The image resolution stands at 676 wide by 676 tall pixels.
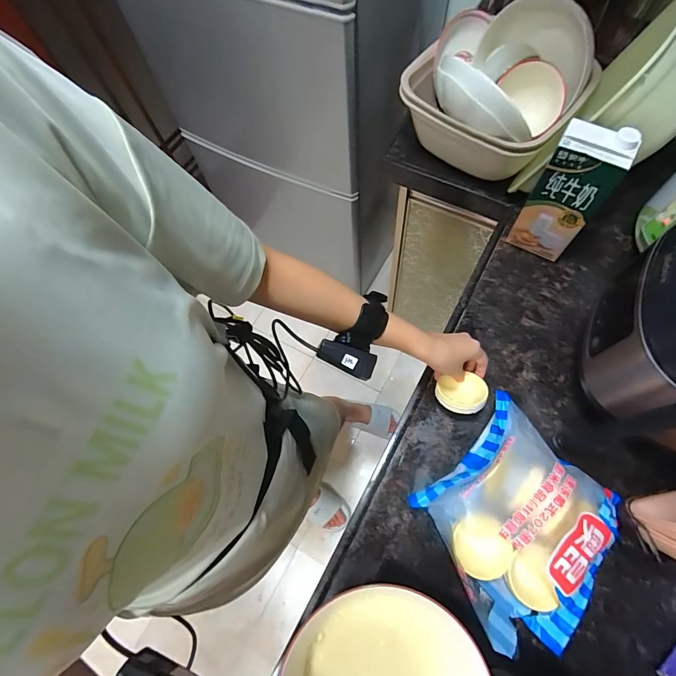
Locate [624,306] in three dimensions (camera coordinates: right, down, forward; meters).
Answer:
(0.357, -0.038, 0.430)

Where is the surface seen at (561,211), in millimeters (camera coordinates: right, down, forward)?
(326, -182, 512)

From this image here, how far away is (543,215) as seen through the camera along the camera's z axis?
53.3cm

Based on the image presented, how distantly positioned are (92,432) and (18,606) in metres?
0.078

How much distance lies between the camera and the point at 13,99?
0.557ft

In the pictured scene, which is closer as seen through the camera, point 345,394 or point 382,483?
point 382,483

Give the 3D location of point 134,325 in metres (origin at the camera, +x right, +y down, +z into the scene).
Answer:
(-0.107, -0.006, 0.197)

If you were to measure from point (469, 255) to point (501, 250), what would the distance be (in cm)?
21.9

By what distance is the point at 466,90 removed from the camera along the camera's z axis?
541 millimetres

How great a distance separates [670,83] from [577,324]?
1.025 feet

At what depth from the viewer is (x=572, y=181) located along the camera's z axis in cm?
47.5

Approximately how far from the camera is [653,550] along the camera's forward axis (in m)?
0.375

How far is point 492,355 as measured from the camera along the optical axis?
1.780ft

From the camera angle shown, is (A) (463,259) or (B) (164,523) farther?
(A) (463,259)

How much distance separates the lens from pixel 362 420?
122.0 cm

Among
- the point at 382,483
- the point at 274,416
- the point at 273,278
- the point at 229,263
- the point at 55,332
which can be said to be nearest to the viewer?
the point at 55,332

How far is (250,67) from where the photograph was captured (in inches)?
29.30

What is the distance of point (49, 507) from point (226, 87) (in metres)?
0.895

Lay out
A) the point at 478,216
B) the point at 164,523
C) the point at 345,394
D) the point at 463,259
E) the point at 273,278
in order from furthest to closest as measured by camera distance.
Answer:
the point at 345,394 > the point at 463,259 > the point at 478,216 > the point at 273,278 > the point at 164,523

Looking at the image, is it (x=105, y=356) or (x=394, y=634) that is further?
(x=394, y=634)

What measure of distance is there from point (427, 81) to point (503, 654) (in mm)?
867

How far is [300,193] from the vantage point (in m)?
0.925

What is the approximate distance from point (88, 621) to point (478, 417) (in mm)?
465
